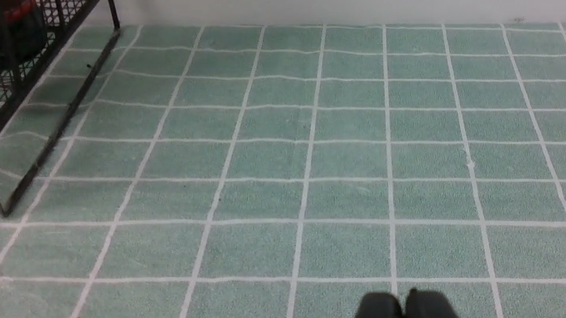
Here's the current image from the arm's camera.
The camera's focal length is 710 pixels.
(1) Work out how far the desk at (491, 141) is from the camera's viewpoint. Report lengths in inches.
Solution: It's roughly 17.4 inches from the lens.
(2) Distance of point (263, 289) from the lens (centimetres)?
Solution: I'd say 35.2 centimetres.
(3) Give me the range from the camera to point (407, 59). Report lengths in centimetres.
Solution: It's 54.0 centimetres away.
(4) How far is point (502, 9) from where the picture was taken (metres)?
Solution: Approximately 0.581 metres.
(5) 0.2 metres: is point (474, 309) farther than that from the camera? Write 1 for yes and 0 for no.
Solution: 1
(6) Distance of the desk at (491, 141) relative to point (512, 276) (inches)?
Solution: 4.7 inches
